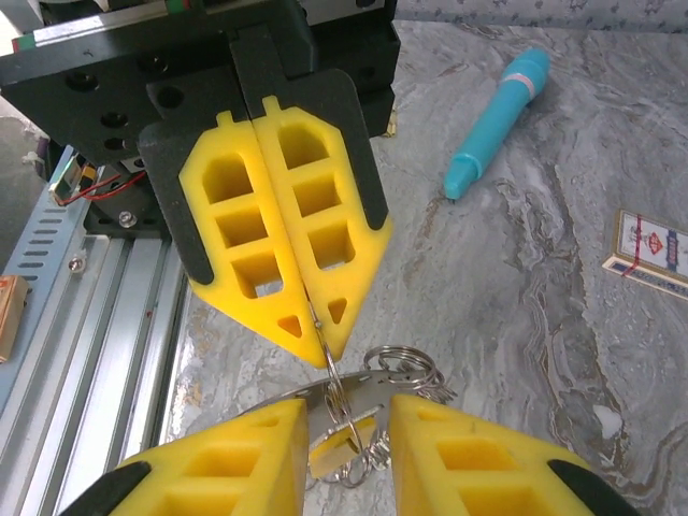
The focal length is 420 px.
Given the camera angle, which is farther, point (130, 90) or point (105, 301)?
point (105, 301)

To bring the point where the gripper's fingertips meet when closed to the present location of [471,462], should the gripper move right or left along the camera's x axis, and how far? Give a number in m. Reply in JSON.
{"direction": "right", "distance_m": 0.021}

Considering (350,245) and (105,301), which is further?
(105,301)

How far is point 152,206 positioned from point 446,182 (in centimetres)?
25.2

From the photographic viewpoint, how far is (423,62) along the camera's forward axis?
50.9 centimetres

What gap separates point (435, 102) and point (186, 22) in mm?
412

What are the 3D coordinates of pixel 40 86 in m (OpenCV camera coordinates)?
(-0.068, -0.039, 0.093)

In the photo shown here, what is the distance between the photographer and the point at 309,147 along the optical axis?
104 mm

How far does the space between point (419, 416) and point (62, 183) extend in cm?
36.8

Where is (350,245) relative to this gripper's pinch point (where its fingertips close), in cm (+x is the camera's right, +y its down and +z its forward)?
(0.0, -3.9, 1.1)

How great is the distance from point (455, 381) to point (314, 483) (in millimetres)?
114

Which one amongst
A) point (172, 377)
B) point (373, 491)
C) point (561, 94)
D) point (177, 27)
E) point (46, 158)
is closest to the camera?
point (177, 27)

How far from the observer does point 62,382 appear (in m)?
0.272

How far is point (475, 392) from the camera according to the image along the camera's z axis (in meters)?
0.286

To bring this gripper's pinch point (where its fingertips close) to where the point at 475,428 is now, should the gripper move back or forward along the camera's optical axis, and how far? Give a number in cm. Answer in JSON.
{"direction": "back", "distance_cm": 2.0}

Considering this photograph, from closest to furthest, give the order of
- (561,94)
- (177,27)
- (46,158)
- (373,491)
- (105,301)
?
(177,27), (373,491), (105,301), (46,158), (561,94)

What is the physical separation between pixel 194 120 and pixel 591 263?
0.357m

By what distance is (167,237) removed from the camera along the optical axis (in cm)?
34.0

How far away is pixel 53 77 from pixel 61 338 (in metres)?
0.255

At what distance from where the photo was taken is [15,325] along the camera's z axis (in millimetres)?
285

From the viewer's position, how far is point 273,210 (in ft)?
0.322

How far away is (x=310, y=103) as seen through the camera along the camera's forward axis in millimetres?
98

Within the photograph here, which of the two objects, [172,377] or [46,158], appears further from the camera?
[46,158]

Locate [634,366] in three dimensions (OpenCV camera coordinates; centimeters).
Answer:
(21.2, 7.9, 30.5)

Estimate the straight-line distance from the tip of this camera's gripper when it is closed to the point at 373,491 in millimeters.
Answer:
187

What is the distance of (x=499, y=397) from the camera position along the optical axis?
28.6 cm

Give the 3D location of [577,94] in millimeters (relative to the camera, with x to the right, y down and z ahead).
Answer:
(277, -196, 496)
